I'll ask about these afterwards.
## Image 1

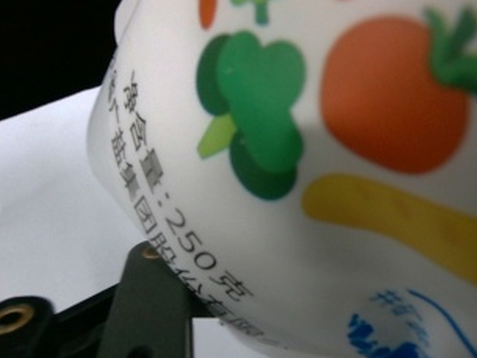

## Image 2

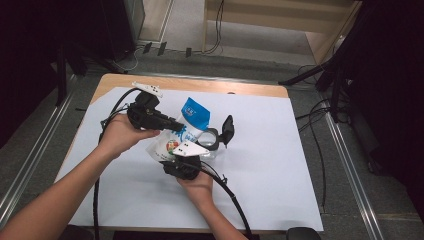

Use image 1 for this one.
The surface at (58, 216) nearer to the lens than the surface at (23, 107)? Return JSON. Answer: {"result": true}
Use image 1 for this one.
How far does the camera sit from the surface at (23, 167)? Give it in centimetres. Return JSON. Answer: {"result_cm": 25.9}
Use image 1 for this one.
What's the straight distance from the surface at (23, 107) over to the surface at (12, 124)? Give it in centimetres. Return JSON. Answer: {"result_cm": 4.6}
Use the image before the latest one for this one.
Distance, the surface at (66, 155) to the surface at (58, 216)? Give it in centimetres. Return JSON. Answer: {"result_cm": 6.8}
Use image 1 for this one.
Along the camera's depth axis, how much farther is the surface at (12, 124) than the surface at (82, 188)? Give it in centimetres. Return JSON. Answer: {"result_cm": 9.0}
